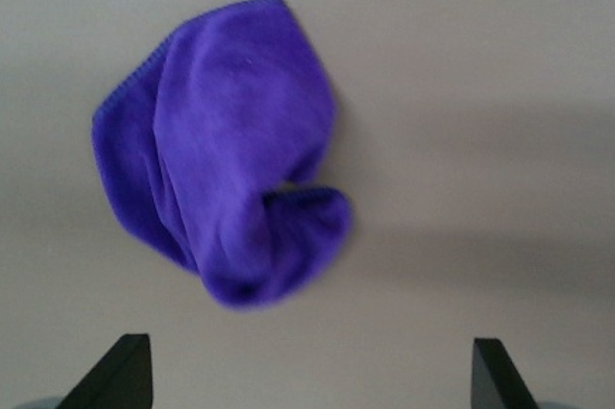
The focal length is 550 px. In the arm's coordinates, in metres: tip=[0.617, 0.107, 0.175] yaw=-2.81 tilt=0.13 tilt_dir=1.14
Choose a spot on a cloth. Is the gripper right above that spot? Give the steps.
Cloth: at (210, 140)
Going straight down, the gripper lands at: (358, 184)
Offset right in the picture ~ -0.071 m
Offset up in the picture ~ 0.039 m
Picture right, in the arm's axes = (cos(yaw), sin(yaw)) = (cos(-2.81), sin(-2.81)) = (-0.946, -0.326)
Picture up, in the arm's axes = (-sin(yaw), cos(yaw)) = (0.326, -0.946)
Move = offset right * picture right + offset up * picture up = -0.071 * (-0.946, -0.326) + 0.039 * (0.326, -0.946) = (0.080, -0.014) m
Goal = tip + move = (0.617, 0.107) + (0.080, -0.014) = (0.697, 0.093) m
Length of the move = sqrt(0.080**2 + (-0.014)**2) = 0.081 m
Lined up (within 0.02 m)? 0.081 >= 0.02, so no
